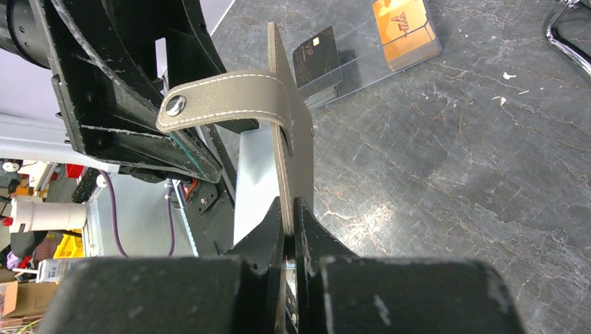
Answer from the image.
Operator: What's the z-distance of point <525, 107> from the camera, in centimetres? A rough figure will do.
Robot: 28 cm
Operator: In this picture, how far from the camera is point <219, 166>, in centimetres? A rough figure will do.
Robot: 18 cm
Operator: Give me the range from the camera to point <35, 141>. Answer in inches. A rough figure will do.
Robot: 16 in
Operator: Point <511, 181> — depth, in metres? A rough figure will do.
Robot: 0.28 m
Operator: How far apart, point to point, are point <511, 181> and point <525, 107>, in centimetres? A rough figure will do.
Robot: 7 cm
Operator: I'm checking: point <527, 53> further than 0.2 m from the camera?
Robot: Yes
